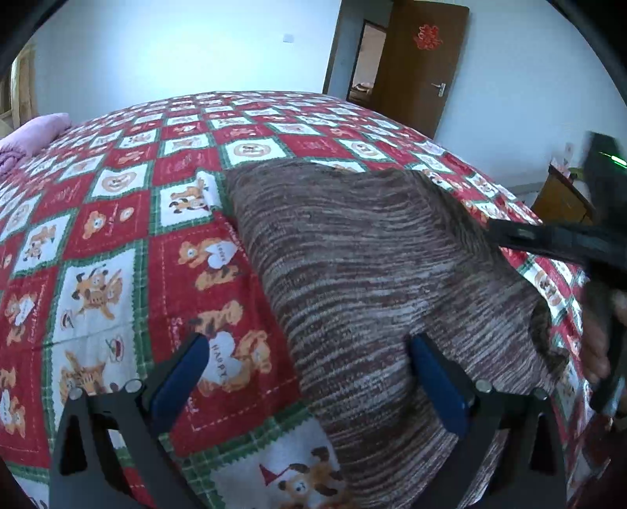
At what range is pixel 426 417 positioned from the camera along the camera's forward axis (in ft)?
0.274

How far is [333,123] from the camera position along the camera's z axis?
0.525 m

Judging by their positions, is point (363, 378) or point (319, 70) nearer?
point (363, 378)

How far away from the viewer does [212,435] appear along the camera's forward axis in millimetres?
88

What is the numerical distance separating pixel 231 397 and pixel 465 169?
2.292 ft

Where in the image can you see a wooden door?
[423, 58]

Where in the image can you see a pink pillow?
[28,138]

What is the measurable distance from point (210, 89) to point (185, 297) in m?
2.040

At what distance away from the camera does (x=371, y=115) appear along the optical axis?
2.450 ft

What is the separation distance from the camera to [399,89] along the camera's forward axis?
2034 mm

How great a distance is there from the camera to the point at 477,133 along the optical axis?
153.8 centimetres

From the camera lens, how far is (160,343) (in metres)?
0.116

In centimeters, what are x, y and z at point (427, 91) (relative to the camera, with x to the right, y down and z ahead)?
(125.6, -181.0, 174.4)

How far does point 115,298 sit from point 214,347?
0.084 metres

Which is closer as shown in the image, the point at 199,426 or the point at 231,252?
the point at 199,426

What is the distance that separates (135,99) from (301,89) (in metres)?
1.476

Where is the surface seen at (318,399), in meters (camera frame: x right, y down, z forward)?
(0.005, 0.059, 0.095)

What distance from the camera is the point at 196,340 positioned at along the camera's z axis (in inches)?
3.80

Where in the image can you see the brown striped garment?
[372,274]

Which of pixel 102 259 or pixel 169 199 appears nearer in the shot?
pixel 102 259
